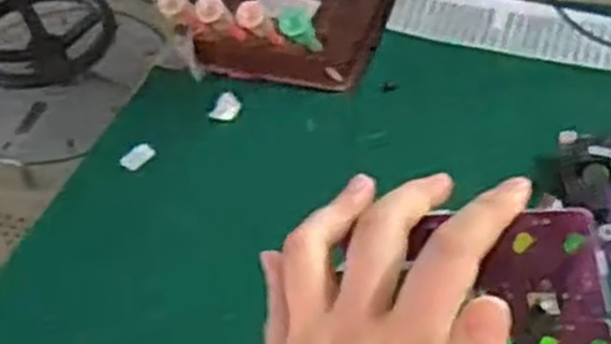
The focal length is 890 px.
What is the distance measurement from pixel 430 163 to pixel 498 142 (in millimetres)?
52

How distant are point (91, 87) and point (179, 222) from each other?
43.1 cm

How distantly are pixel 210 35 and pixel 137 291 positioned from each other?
0.676 ft

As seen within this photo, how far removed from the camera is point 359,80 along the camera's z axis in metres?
0.677

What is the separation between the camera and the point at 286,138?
2.130 feet

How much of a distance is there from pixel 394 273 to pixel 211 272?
261 millimetres

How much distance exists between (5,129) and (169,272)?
0.469m

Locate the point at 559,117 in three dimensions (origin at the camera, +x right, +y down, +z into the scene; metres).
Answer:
(0.183, -0.039, 0.636)

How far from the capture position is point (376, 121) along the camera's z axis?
65.1cm

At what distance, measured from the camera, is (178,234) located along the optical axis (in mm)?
604

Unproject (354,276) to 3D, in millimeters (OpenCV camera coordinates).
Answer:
(19, 40, 342)

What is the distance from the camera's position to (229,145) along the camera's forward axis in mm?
653

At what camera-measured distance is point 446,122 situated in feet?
2.110

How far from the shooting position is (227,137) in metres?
0.660

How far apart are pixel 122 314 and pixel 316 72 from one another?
8.97 inches

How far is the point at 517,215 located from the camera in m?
0.334

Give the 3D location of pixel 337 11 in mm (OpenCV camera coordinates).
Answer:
(25, -126, 705)

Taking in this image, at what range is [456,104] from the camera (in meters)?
0.653
